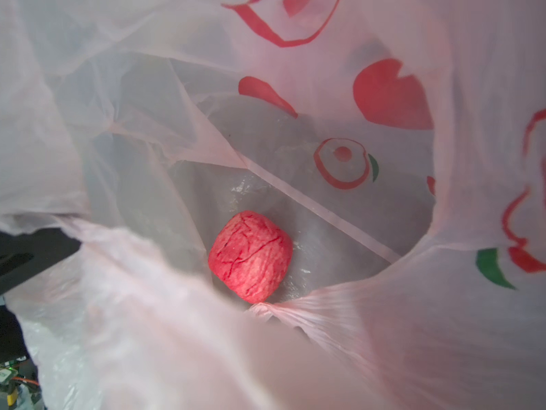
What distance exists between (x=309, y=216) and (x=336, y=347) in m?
0.11

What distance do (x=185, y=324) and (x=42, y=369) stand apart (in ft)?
0.25

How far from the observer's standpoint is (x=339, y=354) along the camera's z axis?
0.19 metres

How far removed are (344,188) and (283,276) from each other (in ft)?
0.33

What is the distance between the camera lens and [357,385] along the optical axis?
0.608 ft

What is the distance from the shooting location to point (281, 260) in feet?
0.70

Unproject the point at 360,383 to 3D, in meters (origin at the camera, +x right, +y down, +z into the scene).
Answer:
(0.066, 0.127, 0.186)

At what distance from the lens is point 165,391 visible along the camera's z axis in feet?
0.19

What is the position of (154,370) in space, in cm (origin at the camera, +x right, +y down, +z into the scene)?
(-7.1, 9.2, 12.8)

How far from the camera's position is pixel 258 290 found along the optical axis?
0.20 meters

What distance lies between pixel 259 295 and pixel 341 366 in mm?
81

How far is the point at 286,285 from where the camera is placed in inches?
9.12

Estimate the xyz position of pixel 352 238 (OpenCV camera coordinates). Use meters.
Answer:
(0.073, 0.029, 0.228)

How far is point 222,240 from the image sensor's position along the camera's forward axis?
0.21m

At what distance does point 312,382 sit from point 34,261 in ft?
0.33

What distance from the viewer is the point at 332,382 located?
0.07 metres

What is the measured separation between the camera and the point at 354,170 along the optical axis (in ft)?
0.78
